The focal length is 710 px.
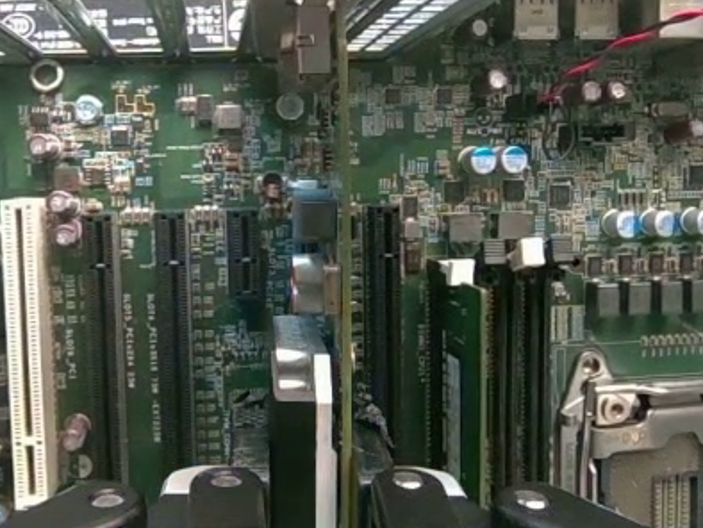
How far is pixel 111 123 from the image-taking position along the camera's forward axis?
0.194 meters

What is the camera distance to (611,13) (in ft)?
0.671

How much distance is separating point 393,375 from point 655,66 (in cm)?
12.5

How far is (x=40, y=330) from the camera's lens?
0.623 ft

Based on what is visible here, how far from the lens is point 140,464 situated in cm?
20.8

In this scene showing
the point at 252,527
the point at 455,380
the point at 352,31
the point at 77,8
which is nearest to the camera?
the point at 252,527

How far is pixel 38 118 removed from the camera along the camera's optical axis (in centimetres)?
19.0

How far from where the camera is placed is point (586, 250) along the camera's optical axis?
0.748 ft

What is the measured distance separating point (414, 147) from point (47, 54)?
0.359 ft

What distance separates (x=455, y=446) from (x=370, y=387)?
0.029 metres

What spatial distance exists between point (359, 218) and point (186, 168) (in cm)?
5.3

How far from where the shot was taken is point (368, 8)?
0.456 feet

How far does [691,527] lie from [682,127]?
12.8cm

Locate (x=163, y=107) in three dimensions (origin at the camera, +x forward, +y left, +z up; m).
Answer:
(0.197, 0.055, 0.045)

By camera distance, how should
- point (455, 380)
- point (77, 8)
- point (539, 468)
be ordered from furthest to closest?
point (539, 468)
point (455, 380)
point (77, 8)

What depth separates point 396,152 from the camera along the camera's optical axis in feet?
0.696

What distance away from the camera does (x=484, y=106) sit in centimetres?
21.6

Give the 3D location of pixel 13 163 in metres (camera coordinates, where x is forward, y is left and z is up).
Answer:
(0.190, 0.097, 0.029)

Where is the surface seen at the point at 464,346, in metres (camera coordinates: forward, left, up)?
(0.203, -0.031, -0.023)

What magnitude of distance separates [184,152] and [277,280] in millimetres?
47

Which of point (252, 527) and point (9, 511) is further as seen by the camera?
point (9, 511)

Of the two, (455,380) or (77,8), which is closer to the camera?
(77,8)

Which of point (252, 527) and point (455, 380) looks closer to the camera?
point (252, 527)
